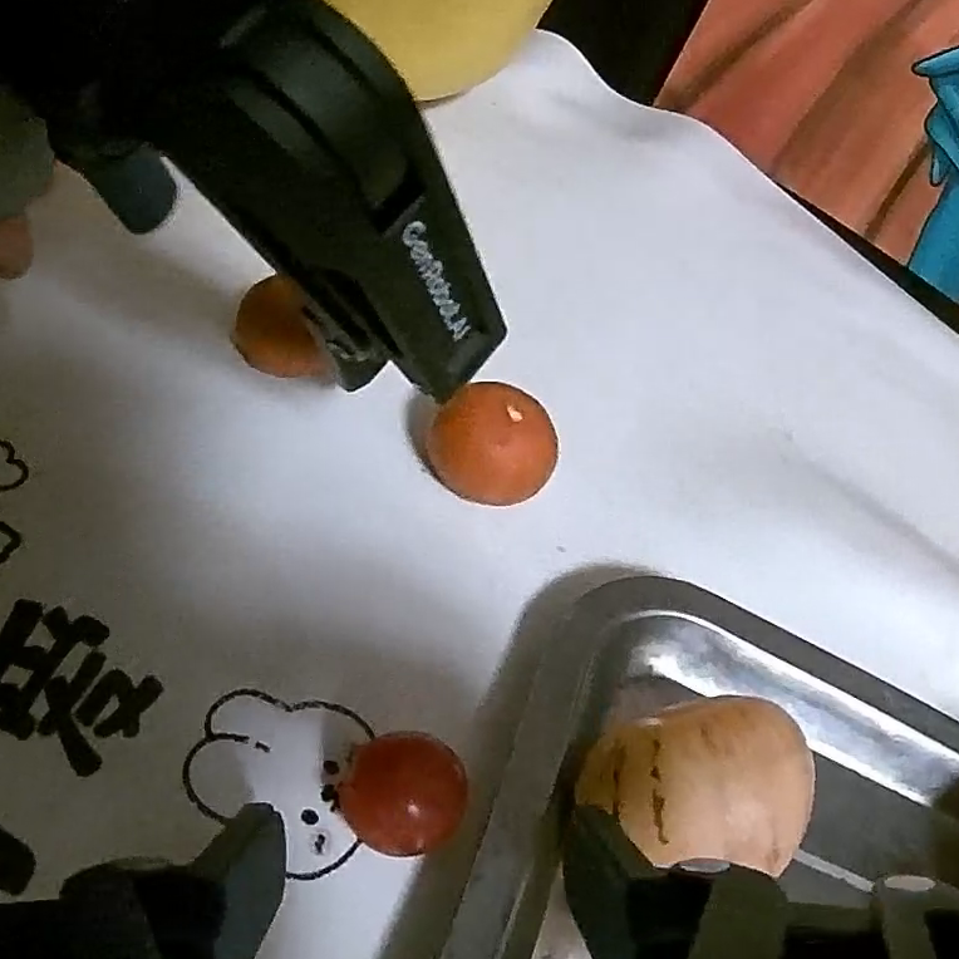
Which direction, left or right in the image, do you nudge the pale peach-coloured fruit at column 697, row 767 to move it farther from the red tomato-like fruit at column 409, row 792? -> right
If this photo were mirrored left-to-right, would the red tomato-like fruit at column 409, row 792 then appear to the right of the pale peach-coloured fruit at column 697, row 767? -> yes
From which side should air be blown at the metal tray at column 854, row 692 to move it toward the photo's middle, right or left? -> right
